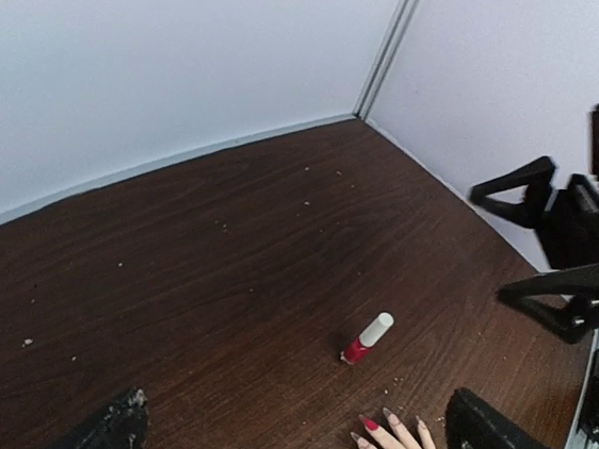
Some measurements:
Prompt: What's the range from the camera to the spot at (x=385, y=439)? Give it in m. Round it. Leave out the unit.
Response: 0.30

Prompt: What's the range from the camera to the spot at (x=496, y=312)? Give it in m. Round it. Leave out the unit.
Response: 0.49

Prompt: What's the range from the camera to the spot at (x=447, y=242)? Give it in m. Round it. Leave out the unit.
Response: 0.58

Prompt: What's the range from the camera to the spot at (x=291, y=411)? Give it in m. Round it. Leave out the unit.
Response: 0.32

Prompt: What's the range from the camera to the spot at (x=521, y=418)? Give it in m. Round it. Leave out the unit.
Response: 0.37

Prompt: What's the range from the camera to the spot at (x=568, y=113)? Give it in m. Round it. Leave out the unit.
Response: 0.52

